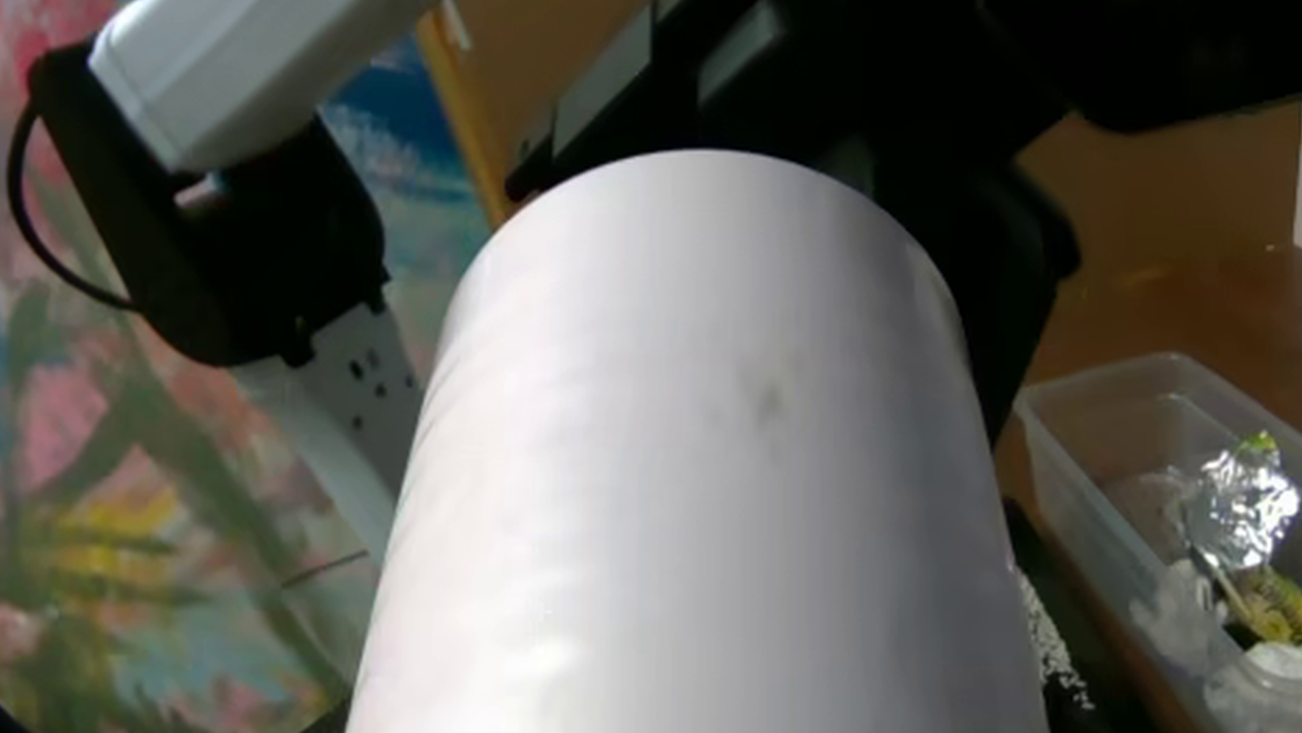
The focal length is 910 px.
Do you know how wide the silver foil is?
A: 7 cm
B: 2 cm
C: 4 cm
D: 14 cm
A: 7 cm
What's the depth to the silver foil?
A: 28 cm
B: 56 cm
B: 56 cm
